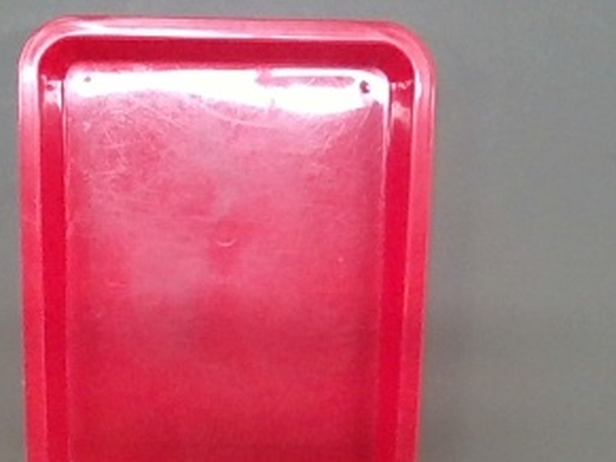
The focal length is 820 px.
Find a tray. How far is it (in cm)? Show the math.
Position in the image: (227, 172)
Edge pixels: (25, 266), (425, 273)
Size in pixels = √((425 - 25)² + (273 - 266)²) = 400 px
Actual size ≈ 26.1 cm
Depth = focal length × actual size / size in pixels = 820 × 26.1 / 400 = 53.5 cm
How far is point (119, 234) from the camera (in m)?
0.557
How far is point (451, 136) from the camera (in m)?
0.549
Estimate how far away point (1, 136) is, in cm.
54.8
